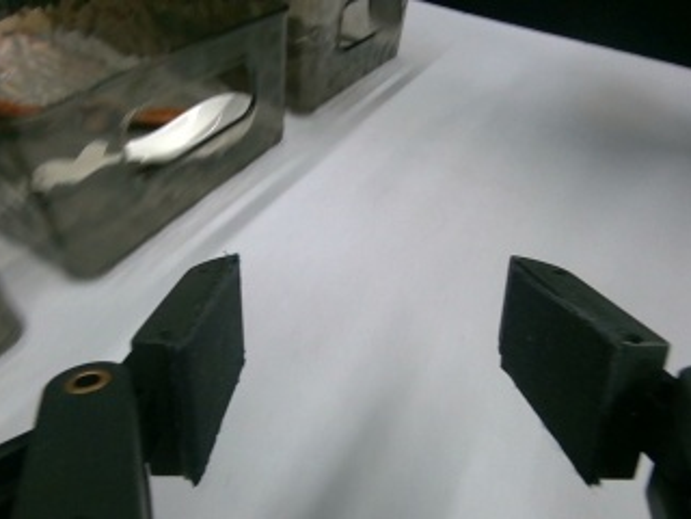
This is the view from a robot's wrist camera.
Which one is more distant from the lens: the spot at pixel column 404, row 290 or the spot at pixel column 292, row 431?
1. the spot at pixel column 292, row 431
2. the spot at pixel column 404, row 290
2. the spot at pixel column 404, row 290
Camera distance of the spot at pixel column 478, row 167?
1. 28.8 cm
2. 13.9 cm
1. 28.8 cm
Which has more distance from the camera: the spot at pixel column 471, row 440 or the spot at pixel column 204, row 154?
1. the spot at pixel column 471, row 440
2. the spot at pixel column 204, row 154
2. the spot at pixel column 204, row 154
